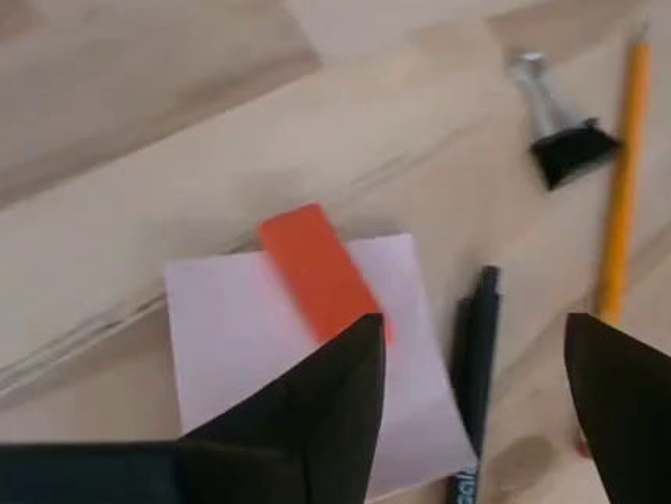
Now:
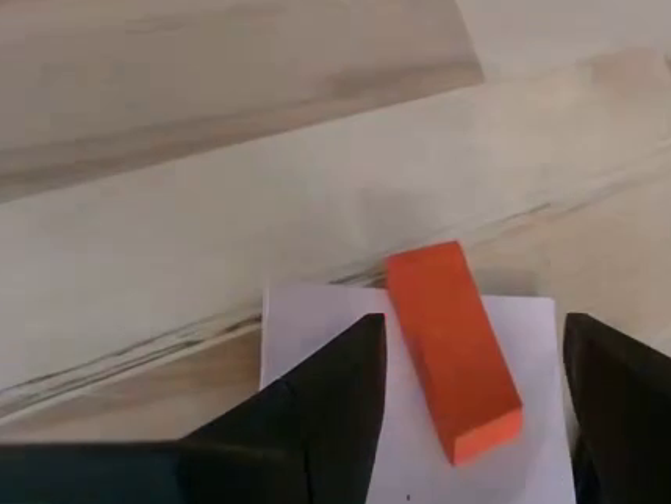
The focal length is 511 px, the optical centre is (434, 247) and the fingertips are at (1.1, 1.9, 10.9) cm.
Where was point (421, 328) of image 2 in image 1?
[297, 276]
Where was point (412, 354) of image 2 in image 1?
[292, 297]
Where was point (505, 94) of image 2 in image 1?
[344, 75]
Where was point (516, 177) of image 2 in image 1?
[366, 141]
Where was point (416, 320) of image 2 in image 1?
[293, 270]
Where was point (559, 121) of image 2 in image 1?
[396, 88]
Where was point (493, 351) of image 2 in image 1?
[355, 282]
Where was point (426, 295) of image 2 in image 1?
[296, 249]
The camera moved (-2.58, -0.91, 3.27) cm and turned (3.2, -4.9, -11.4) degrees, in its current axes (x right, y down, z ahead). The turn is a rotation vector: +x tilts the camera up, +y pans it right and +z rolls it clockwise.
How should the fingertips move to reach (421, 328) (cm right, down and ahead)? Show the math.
In image 1: (297, 276)
Lens distortion: small
With the camera's turn undone = (297, 276) rotated by (-3.2, 4.9, 11.4) degrees = (337, 281)
Disparity in x = 337 - 421 = -84 px
Pixels from centre = 337 - 434 = -97 px
Depth = (focal length × move right - pixels from centre × move ahead) / disparity = (511 × (-2.58) - (-97) × 3.27) / (-84) = (-1318.38 - (-317.19)) / (-84) = -1001.19 / (-84) = 11.9 cm
Right of the camera = (x - centre x) × depth / focal length = (421 - 434) × 11.9 / 511 = -0.3 cm
Down from the camera = (y - centre y) × depth / focal length = (328 - 247) × 11.9 / 511 = 1.9 cm
Offset = (right, down, depth) - fingertips = (-0.3, 1.9, 11.9) - (1.1, 1.9, 10.9) = (-1.4, 0.0, 1.0) cm
Would the fingertips close on that exact spot? maybe
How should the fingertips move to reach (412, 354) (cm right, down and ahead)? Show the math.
In image 1: (292, 297)
Lens distortion: small
With the camera's turn undone = (292, 297) rotated by (-3.2, 4.9, 11.4) degrees = (327, 300)
Disparity in x = 327 - 412 = -85 px
Pixels from centre = 327 - 434 = -107 px
Depth = (focal length × move right - pixels from centre × move ahead) / disparity = (511 × (-2.58) - (-107) × 3.27) / (-85) = (-1318.38 - (-349.89)) / (-85) = -968.49 / (-85) = 11.4 cm
Right of the camera = (x - centre x) × depth / focal length = (412 - 434) × 11.4 / 511 = -0.5 cm
Down from the camera = (y - centre y) × depth / focal length = (354 - 247) × 11.4 / 511 = 2.4 cm
Offset = (right, down, depth) - fingertips = (-0.5, 2.4, 11.4) - (1.1, 1.9, 10.9) = (-1.6, 0.5, 0.5) cm
Would the fingertips close on that exact spot? yes
